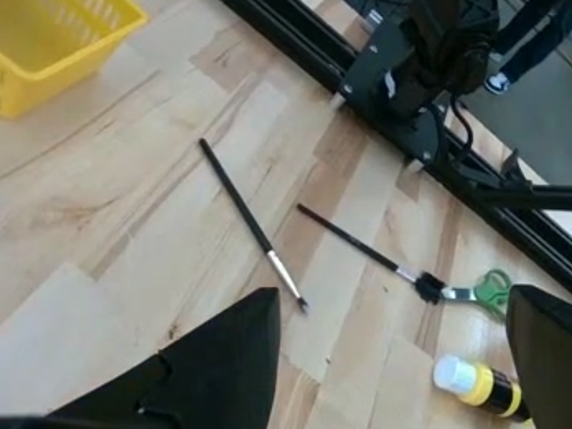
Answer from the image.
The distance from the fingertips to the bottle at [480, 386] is thirty-four centimetres.
